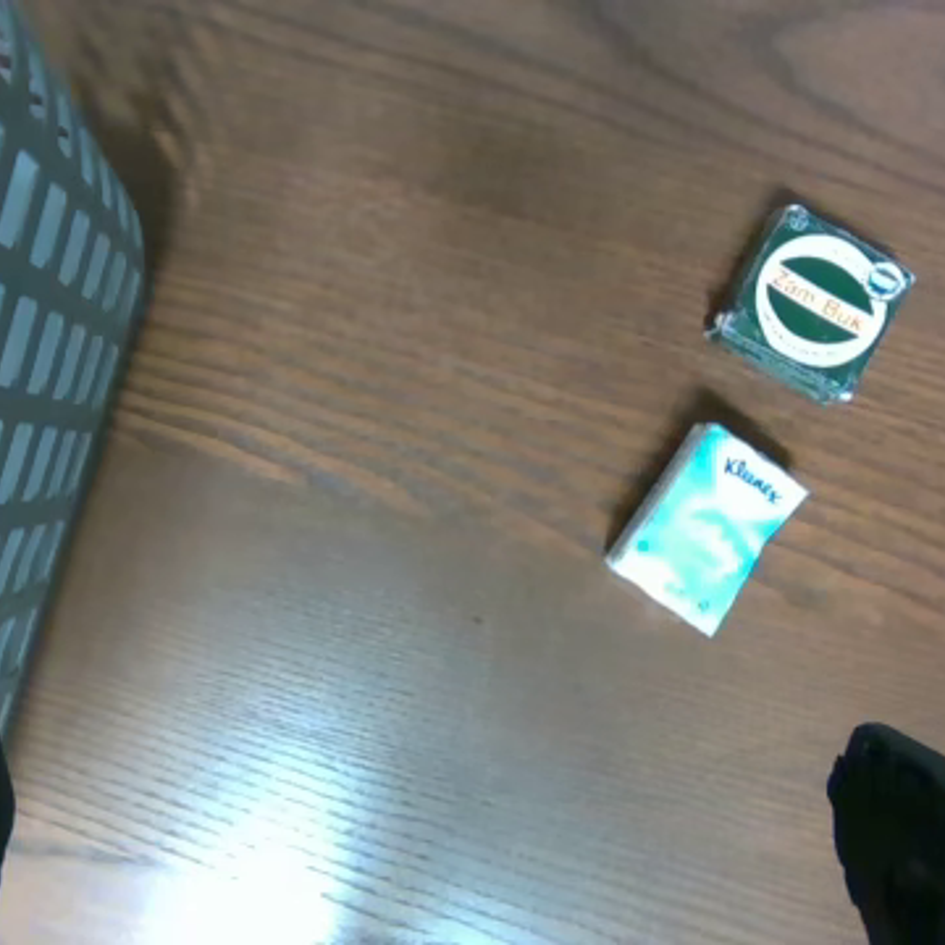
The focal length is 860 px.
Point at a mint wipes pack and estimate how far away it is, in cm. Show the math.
Pixel: (725, 500)
Endpoints: (658, 599), (756, 453)
Apparent size = √((756 − 658)² + (599 − 453)²) = 176 px
Real size ≈ 7.2 cm
Distance = focal length × real size / apparent size = 860 × 7.2 / 176 = 35.2 cm
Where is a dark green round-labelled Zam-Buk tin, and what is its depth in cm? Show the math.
Pixel: (822, 287)
Endpoints: (775, 374), (851, 236)
Apparent size = √((851 − 775)² + (374 − 236)²) = 158 px
Real size ≈ 6.6 cm
Distance = focal length × real size / apparent size = 860 × 6.6 / 158 = 35.9 cm
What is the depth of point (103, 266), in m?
0.32
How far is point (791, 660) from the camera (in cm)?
37.6
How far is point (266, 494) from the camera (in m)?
0.38
